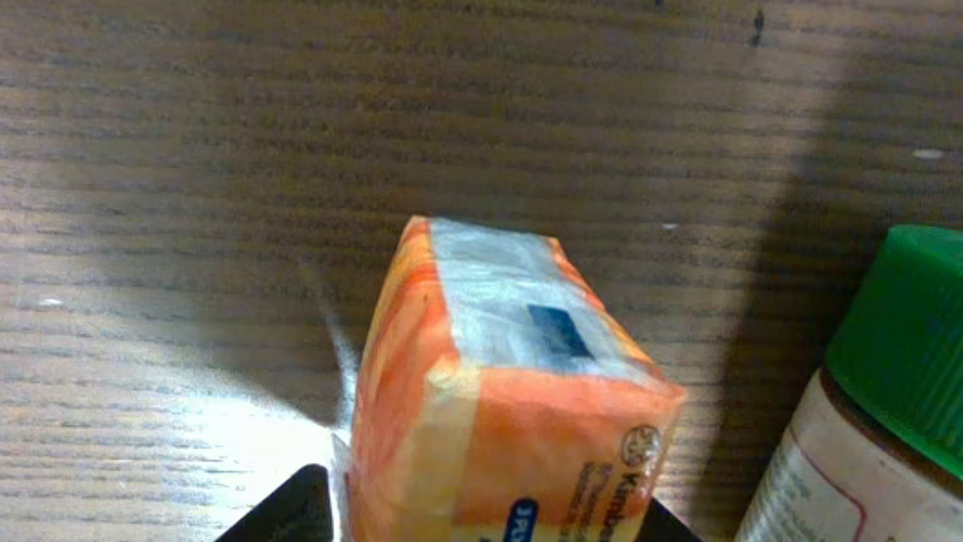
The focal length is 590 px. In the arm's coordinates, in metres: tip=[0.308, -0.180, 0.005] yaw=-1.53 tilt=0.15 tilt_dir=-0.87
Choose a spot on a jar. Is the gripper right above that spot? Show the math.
Jar: at (885, 531)
Going straight down, the gripper lands at: (438, 438)
Offset right in the image ≈ 0.053 m
Offset up in the image ≈ 0.012 m, ignoring height (the point only appears below the landing spot because of the viewpoint)
Image right, in the arm's axes = (cos(yaw), sin(yaw)) = (cos(-1.53), sin(-1.53)) = (0.041, -0.999)
Image up, in the arm's axes = (-sin(yaw), cos(yaw)) = (0.999, 0.041)
Move = offset right × image right + offset up × image up = 0.053 × (0.041, -0.999) + 0.012 × (0.999, 0.041) = (0.014, -0.052) m
New position = tip + move = (0.308, -0.180) + (0.014, -0.052) = (0.322, -0.232) m
Distance to move = √(0.014² + (-0.052)²) = 0.054 m
Lined up (within 0.02 m)? 0.054 ≥ 0.02, so no
